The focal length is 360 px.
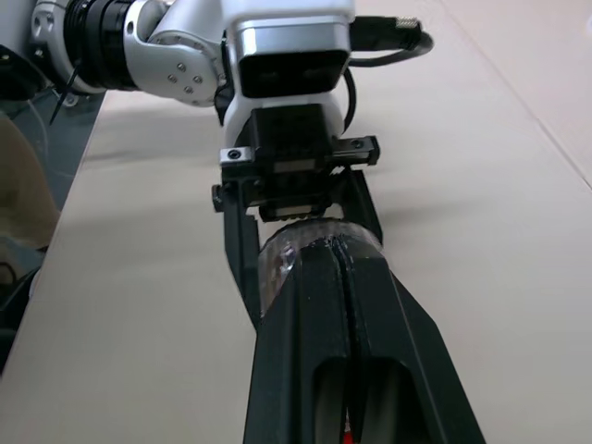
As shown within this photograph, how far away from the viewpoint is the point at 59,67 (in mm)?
226

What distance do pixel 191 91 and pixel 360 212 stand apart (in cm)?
14.1

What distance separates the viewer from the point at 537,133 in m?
0.30

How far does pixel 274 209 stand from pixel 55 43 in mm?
170

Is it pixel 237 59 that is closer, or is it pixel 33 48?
pixel 237 59

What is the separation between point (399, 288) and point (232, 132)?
141 millimetres

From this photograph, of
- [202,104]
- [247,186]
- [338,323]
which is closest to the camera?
[338,323]

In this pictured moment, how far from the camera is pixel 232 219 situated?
0.539 feet

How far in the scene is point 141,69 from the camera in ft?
0.73

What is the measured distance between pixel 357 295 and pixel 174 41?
0.20 meters

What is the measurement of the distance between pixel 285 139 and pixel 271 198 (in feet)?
0.11

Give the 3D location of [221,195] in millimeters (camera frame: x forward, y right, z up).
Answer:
(186, -41, 12)

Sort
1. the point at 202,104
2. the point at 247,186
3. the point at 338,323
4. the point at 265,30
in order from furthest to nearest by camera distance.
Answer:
the point at 202,104 → the point at 247,186 → the point at 265,30 → the point at 338,323

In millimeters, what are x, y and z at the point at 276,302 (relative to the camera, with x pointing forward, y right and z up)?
(71, -5, -16)

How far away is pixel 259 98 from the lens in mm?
161

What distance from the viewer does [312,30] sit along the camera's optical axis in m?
0.12

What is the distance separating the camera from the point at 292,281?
0.238 ft

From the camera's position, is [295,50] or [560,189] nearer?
[295,50]

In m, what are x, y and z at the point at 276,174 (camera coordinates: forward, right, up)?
(0.172, -0.012, 0.022)

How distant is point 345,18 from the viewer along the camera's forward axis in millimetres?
128

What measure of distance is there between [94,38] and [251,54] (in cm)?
15.1

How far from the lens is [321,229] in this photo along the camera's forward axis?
122mm

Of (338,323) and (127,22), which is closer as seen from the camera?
(338,323)
